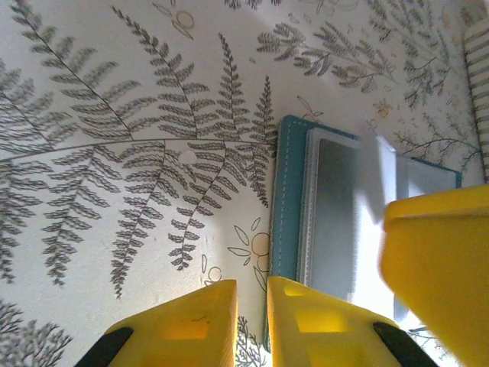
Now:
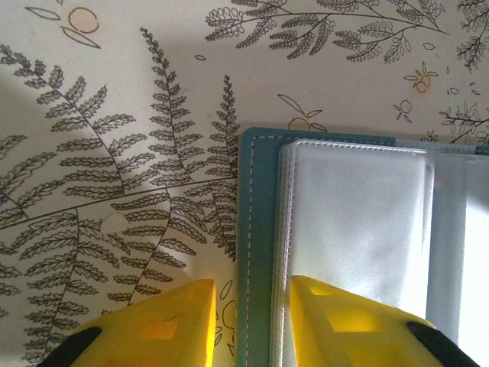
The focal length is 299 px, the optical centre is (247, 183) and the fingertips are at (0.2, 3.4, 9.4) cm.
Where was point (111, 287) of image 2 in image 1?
[180, 203]
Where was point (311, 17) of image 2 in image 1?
[319, 53]
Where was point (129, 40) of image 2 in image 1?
[211, 39]
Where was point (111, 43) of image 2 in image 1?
[200, 38]
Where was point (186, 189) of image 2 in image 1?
[236, 145]
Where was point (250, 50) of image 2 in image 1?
[282, 63]
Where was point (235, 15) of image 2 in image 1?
[275, 40]
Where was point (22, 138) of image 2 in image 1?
[137, 84]
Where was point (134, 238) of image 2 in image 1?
[199, 171]
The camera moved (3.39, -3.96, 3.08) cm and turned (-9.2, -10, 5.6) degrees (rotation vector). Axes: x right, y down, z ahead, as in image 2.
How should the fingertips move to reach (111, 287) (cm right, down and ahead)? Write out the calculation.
Match in image 1: (180, 203)
Lens distortion: small
With the camera's turn undone = (180, 203) rotated by (9.2, 10, -5.6) degrees = (233, 159)
Shift in y = 159 - 287 = -128 px
Pixels from centre = 159 - 183 = -24 px
Depth = (focal length · move down - pixels from centre · move ahead) / shift = (299 · (-3.96) - (-24) · 3.08) / (-128) = (-1184.04 - (-73.92)) / (-128) = -1110.12 / (-128) = 8.7 cm
Right of the camera = (x - centre x) · depth / focal length = (111 - 247) · 8.7 / 299 = -4.0 cm
Down from the camera = (y - centre y) · depth / focal length = (287 - 183) · 8.7 / 299 = 3.0 cm
From the fingertips = (right, down, depth) - fingertips = (-4.0, 3.0, 8.7) - (0.2, 3.4, 9.4) = (-4.2, -0.4, -0.7) cm
If I closed now, would that point be between the fingertips? maybe
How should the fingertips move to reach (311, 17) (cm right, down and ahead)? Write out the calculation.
Match in image 1: (319, 53)
Lens distortion: small
With the camera's turn undone = (319, 53) rotated by (9.2, 10, -5.6) degrees = (369, -30)
Shift in x = 369 - 311 = 58 px
Pixels from centre = 369 - 247 = 122 px
Depth = (focal length · move right - pixels from centre · move ahead) / shift = (299 · 3.39 - 122 · 3.08) / 58 = (1013.61 - 375.76) / 58 = 637.85 / 58 = 11.0 cm
Right of the camera = (x - centre x) · depth / focal length = (311 - 247) · 11.0 / 299 = 2.4 cm
Down from the camera = (y - centre y) · depth / focal length = (17 - 183) · 11.0 / 299 = -6.1 cm
From the fingertips = (right, down, depth) - fingertips = (2.4, -6.1, 11.0) - (0.2, 3.4, 9.4) = (2.2, -9.5, 1.6) cm
If I closed now, would that point be between the fingertips? no
